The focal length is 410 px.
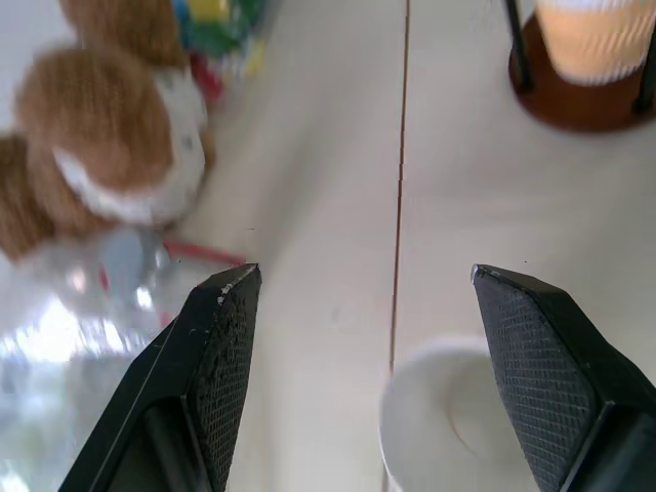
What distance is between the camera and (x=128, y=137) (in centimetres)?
21.9

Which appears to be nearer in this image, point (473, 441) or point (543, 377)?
point (543, 377)

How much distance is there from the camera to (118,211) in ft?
0.845

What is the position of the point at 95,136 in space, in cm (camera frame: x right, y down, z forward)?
(-12.1, -5.8, 21.0)

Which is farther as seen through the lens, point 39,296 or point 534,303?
point 39,296

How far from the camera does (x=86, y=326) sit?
0.919 ft

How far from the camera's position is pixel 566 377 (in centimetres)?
6.4

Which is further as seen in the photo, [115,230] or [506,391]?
[115,230]

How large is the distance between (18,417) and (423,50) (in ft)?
1.275

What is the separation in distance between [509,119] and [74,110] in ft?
0.813

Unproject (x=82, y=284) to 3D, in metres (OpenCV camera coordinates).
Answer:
(-0.178, 0.027, 0.292)

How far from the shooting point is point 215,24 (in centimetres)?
34.1

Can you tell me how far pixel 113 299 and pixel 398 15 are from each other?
0.302 meters

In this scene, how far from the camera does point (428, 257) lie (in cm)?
25.9

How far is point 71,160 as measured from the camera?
216 mm

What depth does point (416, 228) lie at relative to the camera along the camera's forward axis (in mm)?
269

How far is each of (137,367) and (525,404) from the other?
7.0cm

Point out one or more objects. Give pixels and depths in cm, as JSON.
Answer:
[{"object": "teddy bear", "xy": [104, 154], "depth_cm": 21.4}, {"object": "loose cup", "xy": [462, 432], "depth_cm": 21.4}]
